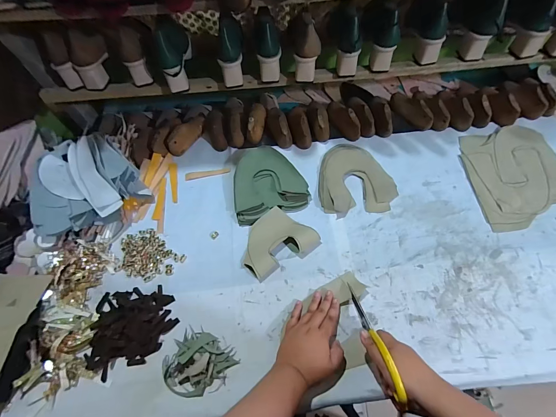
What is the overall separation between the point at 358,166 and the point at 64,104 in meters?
0.83

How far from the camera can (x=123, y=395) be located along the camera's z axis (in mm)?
517

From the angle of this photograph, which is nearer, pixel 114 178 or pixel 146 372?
pixel 146 372

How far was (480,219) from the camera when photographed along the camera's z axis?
2.094 ft

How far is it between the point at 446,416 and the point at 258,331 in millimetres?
312

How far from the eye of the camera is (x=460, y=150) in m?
0.73

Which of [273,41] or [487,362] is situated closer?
[487,362]

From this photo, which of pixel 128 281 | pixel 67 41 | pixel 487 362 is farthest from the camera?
pixel 67 41

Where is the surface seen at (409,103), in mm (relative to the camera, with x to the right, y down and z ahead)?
(341, -270, 757)

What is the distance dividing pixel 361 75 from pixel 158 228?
0.63 meters

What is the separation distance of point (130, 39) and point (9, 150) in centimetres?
36.6

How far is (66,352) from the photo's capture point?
54.2cm

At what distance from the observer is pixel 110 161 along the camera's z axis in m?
0.65

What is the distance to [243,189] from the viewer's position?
677mm

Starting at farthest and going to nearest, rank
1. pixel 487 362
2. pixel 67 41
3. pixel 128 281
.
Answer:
pixel 67 41 → pixel 128 281 → pixel 487 362

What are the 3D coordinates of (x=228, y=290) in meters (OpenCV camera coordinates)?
(-0.101, 0.167, 0.599)

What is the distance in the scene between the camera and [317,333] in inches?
19.87

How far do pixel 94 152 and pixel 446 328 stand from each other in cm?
80.5

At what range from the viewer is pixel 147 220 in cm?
68.7

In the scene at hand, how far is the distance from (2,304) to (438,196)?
0.95m

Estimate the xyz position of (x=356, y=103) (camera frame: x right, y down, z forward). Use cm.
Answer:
(20.6, -27.7, 77.4)

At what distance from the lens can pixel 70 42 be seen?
0.68m
